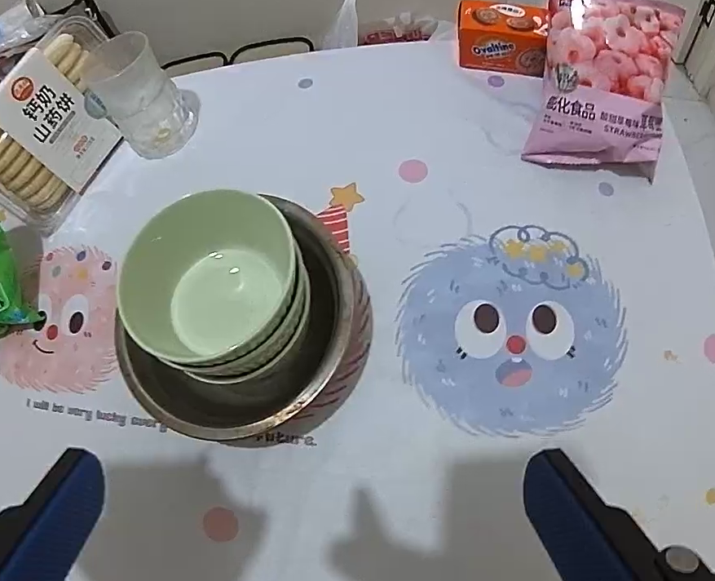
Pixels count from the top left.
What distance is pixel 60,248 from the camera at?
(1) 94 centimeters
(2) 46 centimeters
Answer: 2
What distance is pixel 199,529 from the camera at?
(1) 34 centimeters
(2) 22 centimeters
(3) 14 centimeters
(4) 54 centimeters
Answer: 1
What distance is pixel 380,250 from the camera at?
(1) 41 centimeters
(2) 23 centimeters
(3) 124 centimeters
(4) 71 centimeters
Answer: 1
